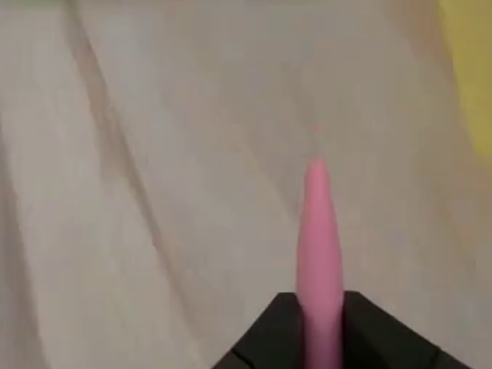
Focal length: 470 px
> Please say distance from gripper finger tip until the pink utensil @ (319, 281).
Something like 1cm.
